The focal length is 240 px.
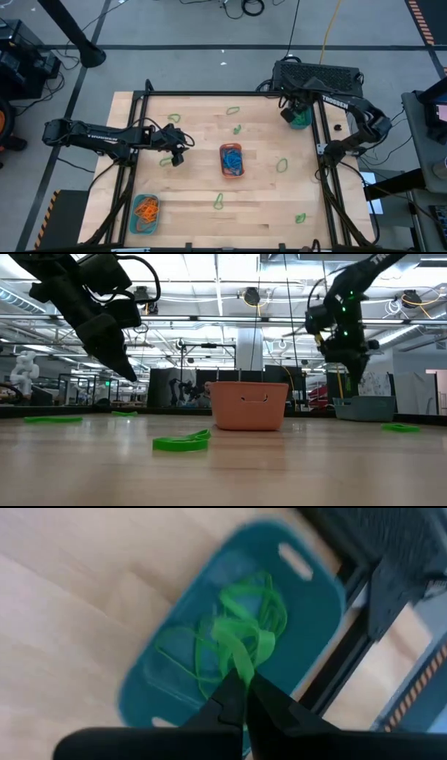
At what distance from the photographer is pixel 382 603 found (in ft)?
0.754

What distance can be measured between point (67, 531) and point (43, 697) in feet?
0.395

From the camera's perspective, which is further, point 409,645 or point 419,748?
point 409,645

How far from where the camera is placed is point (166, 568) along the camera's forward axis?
0.597ft

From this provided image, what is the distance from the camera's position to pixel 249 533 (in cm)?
15.4

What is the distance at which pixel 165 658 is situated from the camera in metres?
0.196

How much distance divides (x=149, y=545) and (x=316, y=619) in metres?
0.138

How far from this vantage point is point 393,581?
0.227m

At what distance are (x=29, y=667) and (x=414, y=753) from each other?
0.700ft

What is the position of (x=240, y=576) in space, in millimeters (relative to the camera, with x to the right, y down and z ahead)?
(14, -48, 198)

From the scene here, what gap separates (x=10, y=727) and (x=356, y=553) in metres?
0.312

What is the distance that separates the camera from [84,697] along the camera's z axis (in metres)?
0.185

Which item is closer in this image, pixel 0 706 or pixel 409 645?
pixel 0 706

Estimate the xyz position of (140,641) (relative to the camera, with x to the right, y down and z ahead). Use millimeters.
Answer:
(-66, 6, 189)

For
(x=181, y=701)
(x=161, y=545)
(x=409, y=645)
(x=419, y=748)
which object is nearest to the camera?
(x=419, y=748)

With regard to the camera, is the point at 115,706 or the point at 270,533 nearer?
the point at 270,533

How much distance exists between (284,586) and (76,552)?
0.514 feet

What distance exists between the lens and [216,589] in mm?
194

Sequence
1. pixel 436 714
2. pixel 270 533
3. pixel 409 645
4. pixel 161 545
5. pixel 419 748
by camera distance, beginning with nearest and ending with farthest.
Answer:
pixel 419 748
pixel 270 533
pixel 161 545
pixel 409 645
pixel 436 714

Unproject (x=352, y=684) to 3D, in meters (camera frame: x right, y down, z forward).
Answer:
(0.151, 0.059, 0.276)

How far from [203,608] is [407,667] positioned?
0.931 ft

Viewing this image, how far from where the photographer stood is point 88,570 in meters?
0.166

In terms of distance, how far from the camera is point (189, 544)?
0.601 feet
